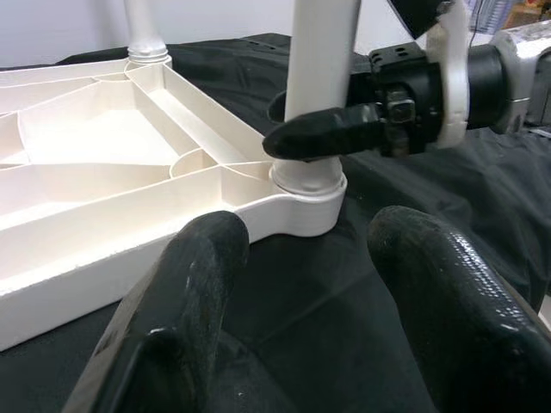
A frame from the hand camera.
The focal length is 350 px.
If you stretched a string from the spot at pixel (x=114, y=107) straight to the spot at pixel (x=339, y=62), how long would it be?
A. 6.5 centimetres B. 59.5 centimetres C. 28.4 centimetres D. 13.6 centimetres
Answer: C.
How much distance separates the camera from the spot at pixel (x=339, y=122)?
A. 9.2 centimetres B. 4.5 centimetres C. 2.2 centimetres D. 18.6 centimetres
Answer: D.
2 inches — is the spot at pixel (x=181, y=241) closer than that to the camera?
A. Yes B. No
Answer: B.
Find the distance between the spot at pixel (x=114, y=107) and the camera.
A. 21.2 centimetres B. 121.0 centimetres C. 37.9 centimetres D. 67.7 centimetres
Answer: C.
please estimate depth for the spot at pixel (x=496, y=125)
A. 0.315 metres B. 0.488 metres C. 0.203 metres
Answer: C.
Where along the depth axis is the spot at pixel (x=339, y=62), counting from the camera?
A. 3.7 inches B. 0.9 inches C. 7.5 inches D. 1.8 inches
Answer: C.
